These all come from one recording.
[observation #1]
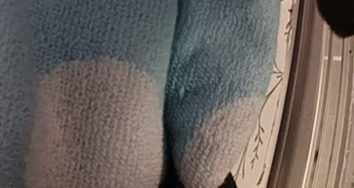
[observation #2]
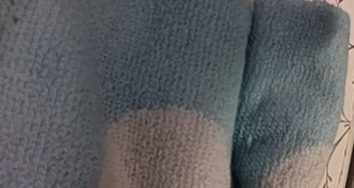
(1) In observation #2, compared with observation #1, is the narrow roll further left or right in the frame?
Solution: right
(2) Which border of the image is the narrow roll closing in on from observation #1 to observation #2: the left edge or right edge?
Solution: right edge
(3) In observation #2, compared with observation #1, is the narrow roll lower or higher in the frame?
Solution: lower
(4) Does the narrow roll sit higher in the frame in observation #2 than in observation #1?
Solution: no
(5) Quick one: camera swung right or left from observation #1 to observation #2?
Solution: left
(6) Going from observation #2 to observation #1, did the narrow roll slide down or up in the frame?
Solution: up
